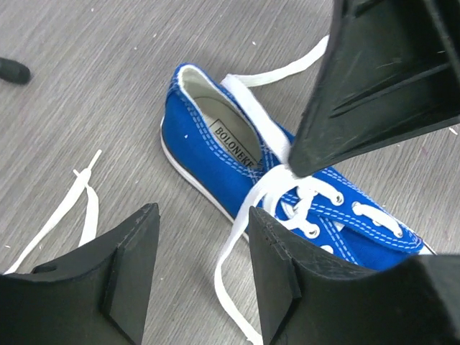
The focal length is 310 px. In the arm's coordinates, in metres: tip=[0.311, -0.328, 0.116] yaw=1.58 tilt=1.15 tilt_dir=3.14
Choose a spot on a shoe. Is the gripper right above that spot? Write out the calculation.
Shoe: pixel (343, 226)
Spot straight below the gripper: (198, 231)
Error right in the picture ≈ 0.095 m
Error up in the picture ≈ -0.001 m
Picture right, in the arm's axes = (cos(yaw), sin(yaw)) = (cos(1.58), sin(1.58)) = (-0.009, 1.000)
Picture up, in the arm's axes = (-sin(yaw), cos(yaw)) = (-1.000, -0.009)
Move = error right * picture right + error up * picture up = 0.095 * (-0.009, 1.000) + (-0.001) * (-1.000, -0.009) = (0.000, 0.095) m
Target = tip + move = (0.311, -0.328) + (0.000, 0.095) = (0.311, -0.233) m
Length of the move = sqrt(0.000^2 + 0.095^2) = 0.095 m
Lined up (within 0.02 m)? 0.095 >= 0.02, so no
